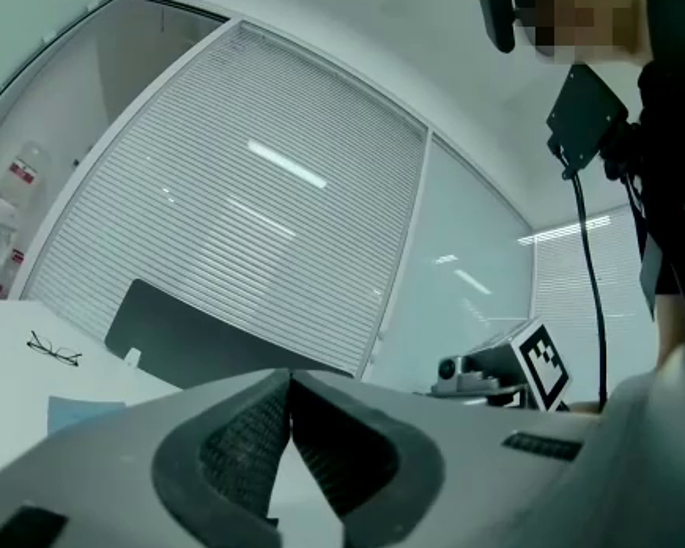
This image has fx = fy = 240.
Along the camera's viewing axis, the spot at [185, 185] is 0.67 meters out.
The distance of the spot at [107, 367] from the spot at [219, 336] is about 0.33 meters.
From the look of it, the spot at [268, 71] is 0.85 meters from the camera.
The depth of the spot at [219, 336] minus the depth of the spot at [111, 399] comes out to 0.31 meters.
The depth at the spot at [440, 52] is 1.37 meters.
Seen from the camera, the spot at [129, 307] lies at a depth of 0.52 meters.
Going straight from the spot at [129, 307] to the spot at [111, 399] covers 0.29 meters.
